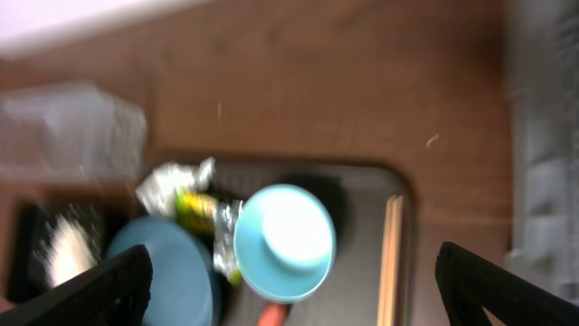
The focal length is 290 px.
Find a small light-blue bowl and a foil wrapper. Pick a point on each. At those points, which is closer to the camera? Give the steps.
Small light-blue bowl: at (282, 282), depth ≈ 34.1 cm
Foil wrapper: at (174, 177), depth ≈ 43.2 cm
Comparison: 34.1 < 43.2
Closer: small light-blue bowl
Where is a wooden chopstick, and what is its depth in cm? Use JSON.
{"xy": [393, 223], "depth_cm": 31.7}
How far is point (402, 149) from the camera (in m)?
0.328
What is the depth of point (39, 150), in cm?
61.4
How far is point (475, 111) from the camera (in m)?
0.302
